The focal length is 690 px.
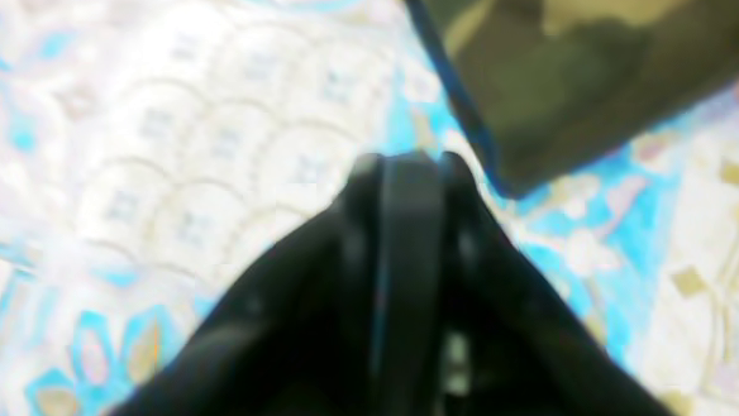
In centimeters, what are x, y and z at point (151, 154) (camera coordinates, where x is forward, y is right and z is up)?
(22.6, -6.9, 1.7)

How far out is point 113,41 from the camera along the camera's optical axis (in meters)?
0.24

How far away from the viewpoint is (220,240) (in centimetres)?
21.5

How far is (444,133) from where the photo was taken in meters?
0.21

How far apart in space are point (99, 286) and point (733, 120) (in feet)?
0.66

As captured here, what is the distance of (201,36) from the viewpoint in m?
0.23

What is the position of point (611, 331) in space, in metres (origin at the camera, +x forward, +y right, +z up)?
(0.191, 0.069, -0.035)

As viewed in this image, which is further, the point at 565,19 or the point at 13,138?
the point at 13,138

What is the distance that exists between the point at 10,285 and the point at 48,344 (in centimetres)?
2.4

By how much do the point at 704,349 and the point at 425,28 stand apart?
0.13m

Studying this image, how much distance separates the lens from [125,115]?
231mm

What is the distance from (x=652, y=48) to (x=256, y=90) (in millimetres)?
119

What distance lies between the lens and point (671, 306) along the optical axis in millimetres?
190

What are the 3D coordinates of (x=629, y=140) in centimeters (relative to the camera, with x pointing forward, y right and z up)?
(19.1, 7.4, 1.9)

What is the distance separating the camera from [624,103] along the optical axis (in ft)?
0.58

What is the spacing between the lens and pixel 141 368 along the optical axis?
20.8 centimetres

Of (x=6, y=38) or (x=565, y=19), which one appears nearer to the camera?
(x=565, y=19)

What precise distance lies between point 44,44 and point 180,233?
0.09 meters

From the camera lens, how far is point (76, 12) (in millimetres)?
245

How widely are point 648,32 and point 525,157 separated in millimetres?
44
